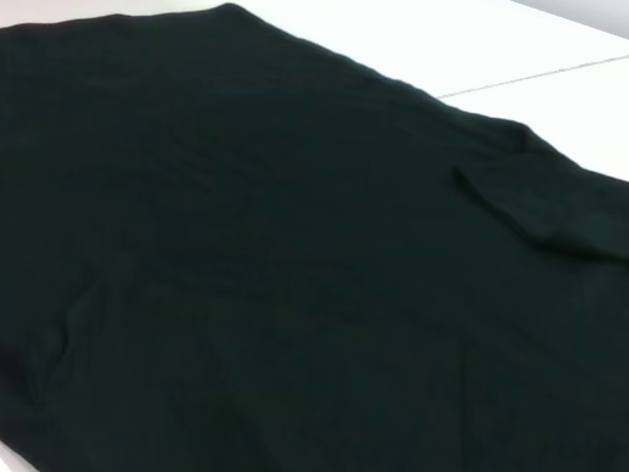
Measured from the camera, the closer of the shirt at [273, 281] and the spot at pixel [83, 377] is the spot at pixel [83, 377].
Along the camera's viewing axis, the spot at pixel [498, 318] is 39 centimetres out.
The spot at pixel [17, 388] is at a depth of 29 centimetres.
